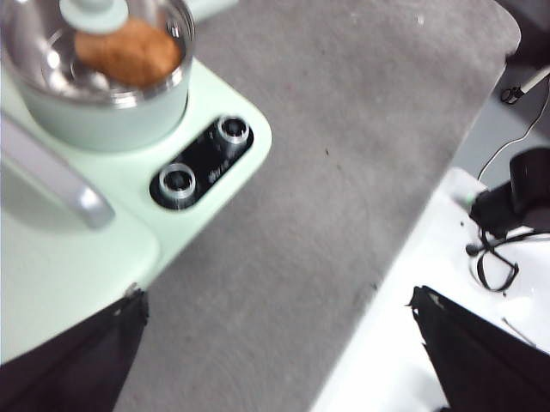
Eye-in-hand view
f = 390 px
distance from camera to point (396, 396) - 16.7in.
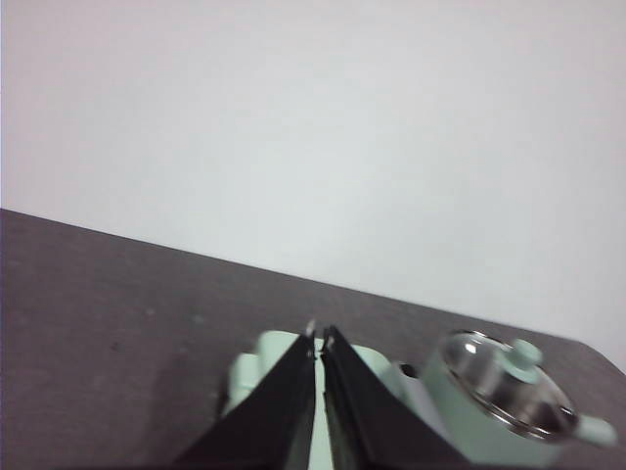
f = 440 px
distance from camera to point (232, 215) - 30.5in.
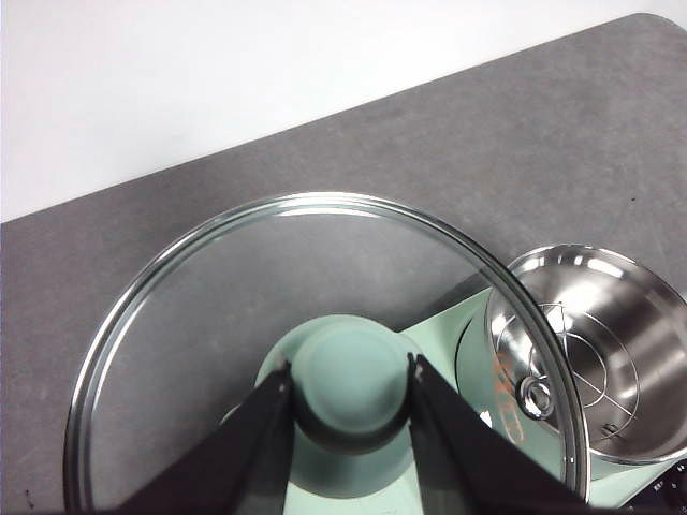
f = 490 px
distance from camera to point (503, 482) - 2.8in.
